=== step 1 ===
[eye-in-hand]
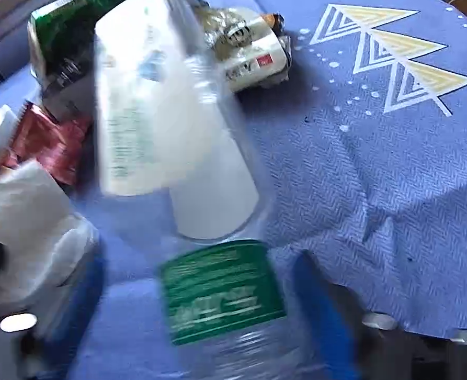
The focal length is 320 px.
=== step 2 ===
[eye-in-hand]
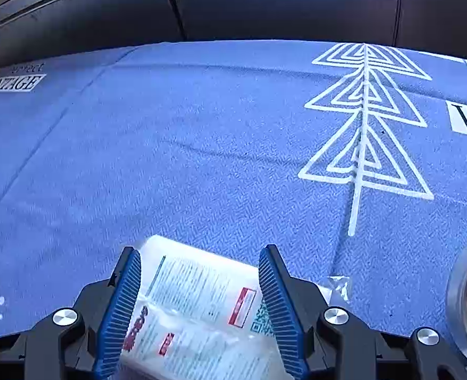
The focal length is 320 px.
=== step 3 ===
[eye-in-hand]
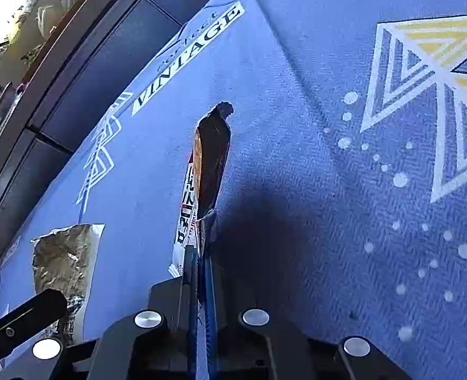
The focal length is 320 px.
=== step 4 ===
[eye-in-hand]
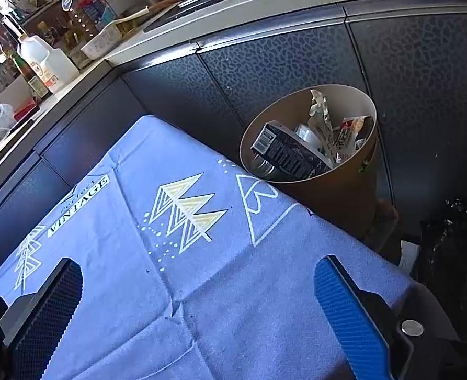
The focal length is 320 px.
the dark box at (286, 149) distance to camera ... 410 millimetres.
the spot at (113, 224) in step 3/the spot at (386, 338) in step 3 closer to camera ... The spot at (386, 338) in step 3.
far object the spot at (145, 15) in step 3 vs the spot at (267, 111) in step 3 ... The spot at (145, 15) in step 3.
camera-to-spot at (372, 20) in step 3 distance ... 151 millimetres.
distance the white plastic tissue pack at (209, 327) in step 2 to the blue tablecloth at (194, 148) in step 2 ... 133 millimetres.
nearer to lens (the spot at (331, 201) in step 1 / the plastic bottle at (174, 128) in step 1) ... The plastic bottle at (174, 128) in step 1.
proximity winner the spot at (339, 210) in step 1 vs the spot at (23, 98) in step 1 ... The spot at (339, 210) in step 1.
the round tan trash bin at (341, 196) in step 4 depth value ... 407 millimetres.
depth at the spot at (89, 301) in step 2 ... 86 millimetres.
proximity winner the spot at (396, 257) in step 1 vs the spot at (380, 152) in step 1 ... The spot at (396, 257) in step 1.
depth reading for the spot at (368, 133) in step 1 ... 158 millimetres.
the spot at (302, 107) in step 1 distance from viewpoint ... 181 millimetres.
